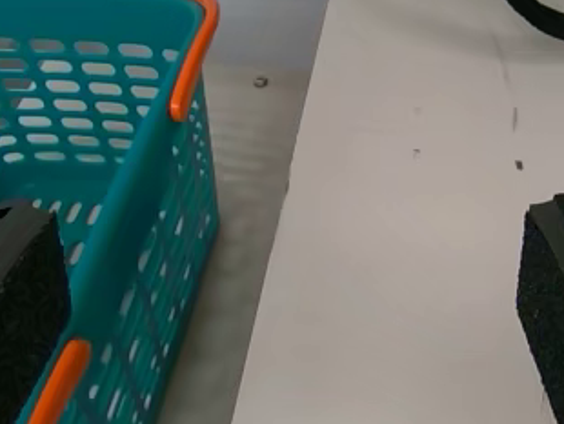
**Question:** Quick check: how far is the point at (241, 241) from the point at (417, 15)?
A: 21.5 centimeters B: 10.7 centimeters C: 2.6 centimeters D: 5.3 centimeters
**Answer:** A

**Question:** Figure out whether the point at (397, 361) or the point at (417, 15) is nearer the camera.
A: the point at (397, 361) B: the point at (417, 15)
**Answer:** A

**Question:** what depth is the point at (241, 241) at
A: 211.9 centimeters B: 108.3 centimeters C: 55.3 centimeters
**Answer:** C

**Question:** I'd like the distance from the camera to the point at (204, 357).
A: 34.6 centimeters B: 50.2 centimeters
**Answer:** B

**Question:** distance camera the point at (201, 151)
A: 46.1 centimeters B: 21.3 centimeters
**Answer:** A

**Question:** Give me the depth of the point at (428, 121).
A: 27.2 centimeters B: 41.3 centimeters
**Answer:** B

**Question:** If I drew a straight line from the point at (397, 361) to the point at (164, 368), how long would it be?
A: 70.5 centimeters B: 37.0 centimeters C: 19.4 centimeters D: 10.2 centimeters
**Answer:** C

